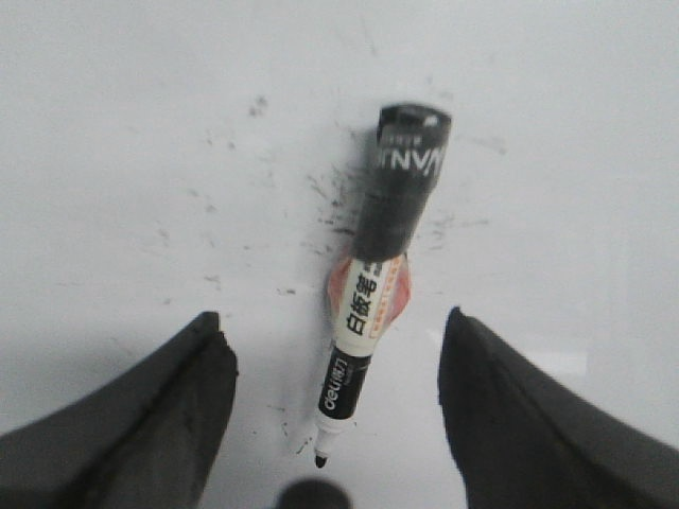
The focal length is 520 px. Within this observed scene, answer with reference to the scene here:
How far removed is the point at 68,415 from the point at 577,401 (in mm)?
75

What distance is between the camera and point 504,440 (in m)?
0.088

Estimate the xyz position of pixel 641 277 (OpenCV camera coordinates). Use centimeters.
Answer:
(11.1, 1.7, 19.4)

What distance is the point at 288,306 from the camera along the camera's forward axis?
0.697ft

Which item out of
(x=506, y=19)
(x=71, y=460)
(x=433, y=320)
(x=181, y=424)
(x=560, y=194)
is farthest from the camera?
(x=433, y=320)

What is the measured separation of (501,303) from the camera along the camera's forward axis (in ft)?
0.667

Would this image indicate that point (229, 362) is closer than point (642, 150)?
Yes

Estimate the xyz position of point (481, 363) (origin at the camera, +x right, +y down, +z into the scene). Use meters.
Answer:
(0.027, 0.025, 0.099)

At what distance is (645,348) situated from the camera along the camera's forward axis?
0.206 meters

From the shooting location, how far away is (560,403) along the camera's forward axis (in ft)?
0.262

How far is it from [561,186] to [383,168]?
0.070 metres

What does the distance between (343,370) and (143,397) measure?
109mm

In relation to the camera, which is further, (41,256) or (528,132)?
(41,256)

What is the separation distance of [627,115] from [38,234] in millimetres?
218

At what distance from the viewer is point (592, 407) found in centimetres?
7.9

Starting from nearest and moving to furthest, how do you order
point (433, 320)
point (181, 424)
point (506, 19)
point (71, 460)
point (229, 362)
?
point (71, 460) → point (181, 424) → point (229, 362) → point (506, 19) → point (433, 320)

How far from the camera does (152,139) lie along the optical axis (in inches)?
7.28

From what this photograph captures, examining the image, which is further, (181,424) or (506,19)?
(506,19)

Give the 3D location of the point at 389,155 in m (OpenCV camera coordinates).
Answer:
(0.014, -0.022, 0.150)

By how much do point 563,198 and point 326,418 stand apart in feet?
0.378

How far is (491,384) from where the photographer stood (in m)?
0.093

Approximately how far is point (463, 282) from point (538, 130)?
0.062 meters

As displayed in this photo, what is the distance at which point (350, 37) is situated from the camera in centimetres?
16.4
